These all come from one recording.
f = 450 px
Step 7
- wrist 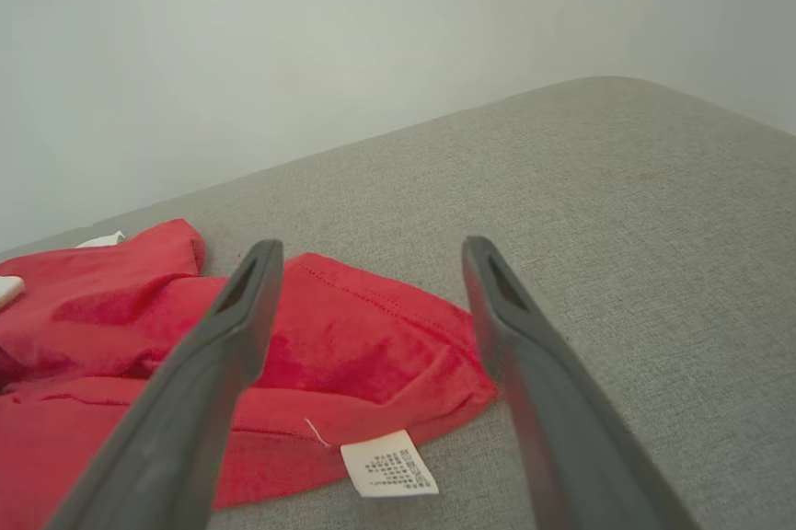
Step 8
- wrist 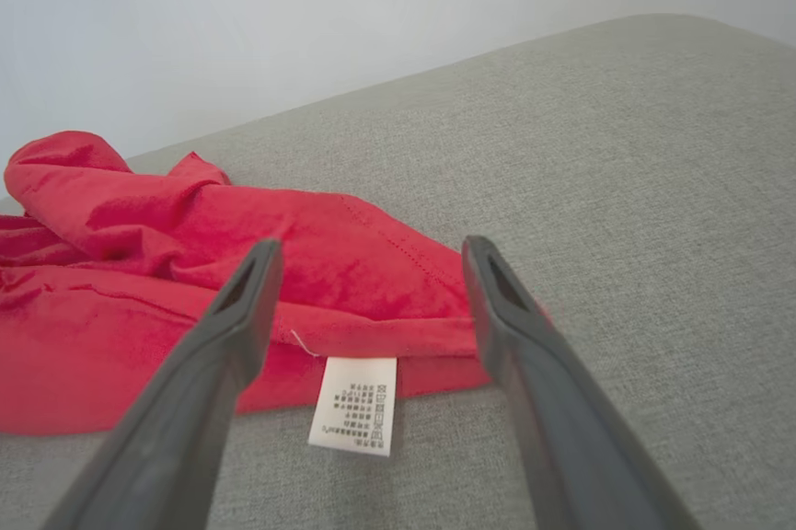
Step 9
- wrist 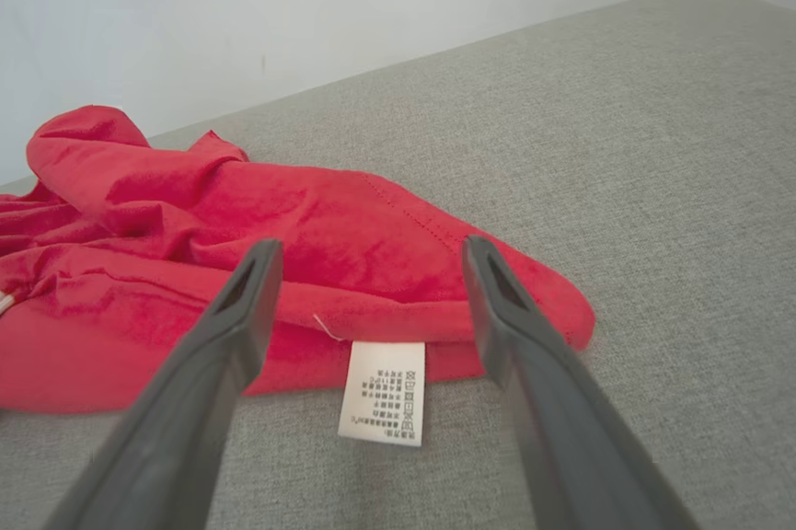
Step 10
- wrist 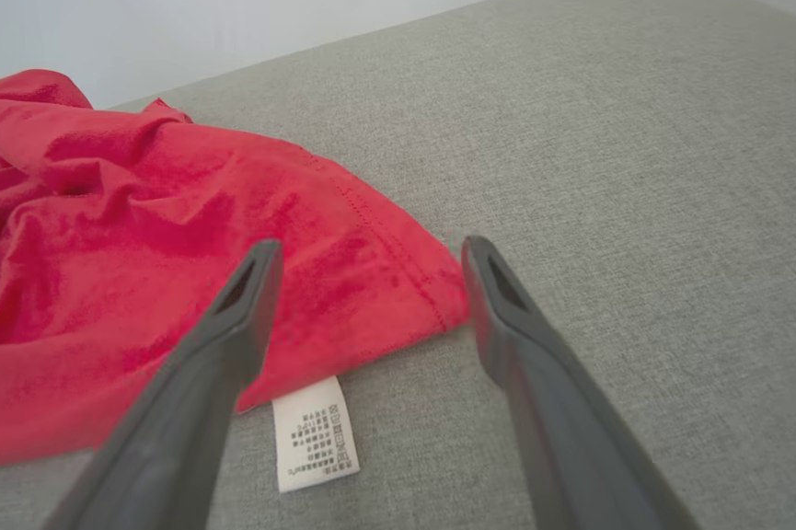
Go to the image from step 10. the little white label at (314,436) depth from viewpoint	0.151 m
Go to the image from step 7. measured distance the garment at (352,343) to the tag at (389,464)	0.055 m
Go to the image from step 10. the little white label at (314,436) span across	0.026 m
